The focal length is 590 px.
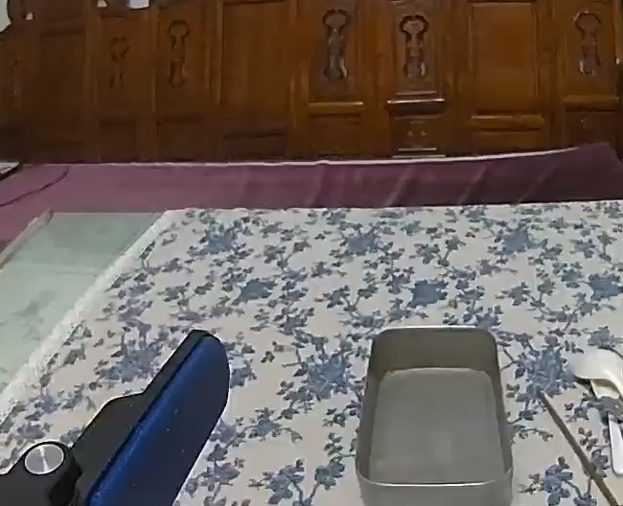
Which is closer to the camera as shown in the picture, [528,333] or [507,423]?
[507,423]

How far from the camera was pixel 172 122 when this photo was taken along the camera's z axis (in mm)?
1740

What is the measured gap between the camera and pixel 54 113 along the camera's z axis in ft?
6.03

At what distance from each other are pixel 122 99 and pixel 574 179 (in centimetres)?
135.8

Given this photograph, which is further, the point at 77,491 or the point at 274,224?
the point at 274,224

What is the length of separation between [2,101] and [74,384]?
5.325ft

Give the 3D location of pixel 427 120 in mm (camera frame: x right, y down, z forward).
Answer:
(314, -361, 1556)

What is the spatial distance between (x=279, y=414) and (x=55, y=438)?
24.7 cm

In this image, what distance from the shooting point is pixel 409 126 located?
5.152 ft

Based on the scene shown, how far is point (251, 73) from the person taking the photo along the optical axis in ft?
5.41

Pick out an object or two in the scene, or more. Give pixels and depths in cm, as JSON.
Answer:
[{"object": "empty grey metal tray", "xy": [433, 493], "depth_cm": 41.3}, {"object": "carved wooden sofa", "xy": [313, 90], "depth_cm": 161.6}]

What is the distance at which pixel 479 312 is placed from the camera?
0.69m

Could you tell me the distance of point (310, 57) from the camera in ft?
5.25

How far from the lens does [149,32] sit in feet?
5.58

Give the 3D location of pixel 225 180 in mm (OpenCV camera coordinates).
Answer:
(-228, -182, 1534)

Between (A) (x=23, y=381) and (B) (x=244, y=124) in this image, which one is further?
(B) (x=244, y=124)

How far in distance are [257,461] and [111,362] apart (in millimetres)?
248

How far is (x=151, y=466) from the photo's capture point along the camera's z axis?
9.4 cm
